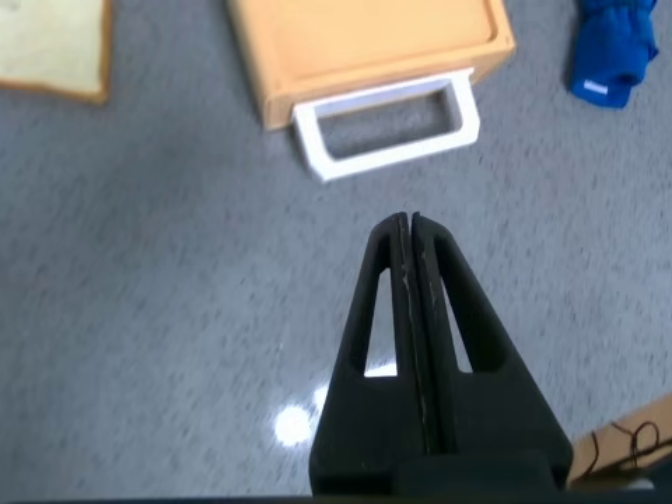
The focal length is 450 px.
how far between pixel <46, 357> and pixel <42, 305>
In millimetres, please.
38 millimetres

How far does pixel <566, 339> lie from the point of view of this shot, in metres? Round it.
0.42 metres

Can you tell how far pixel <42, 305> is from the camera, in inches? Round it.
14 inches

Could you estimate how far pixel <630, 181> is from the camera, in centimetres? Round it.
44 centimetres

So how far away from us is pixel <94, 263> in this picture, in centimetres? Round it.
35 centimetres

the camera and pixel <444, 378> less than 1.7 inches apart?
no

